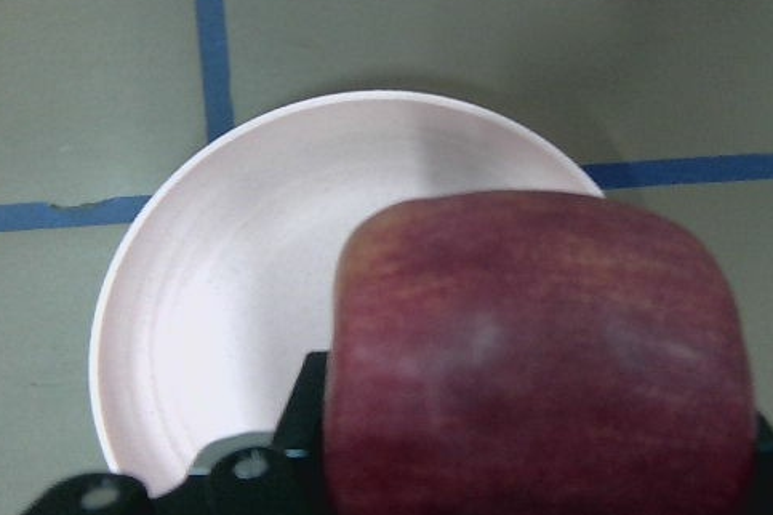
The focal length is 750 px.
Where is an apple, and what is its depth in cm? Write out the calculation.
Pixel: (541, 415)
Opposite edges: (327, 390), (751, 390)
Span in the image = 751 - 327 = 424 px
Physical span: about 6.7 cm
Distance from the camera = focal length * physical span / span in the image = 750 * 6.7 / 424 = 11.9 cm
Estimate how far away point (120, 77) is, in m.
0.27
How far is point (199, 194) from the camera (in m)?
0.25
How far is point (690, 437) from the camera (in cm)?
11.0
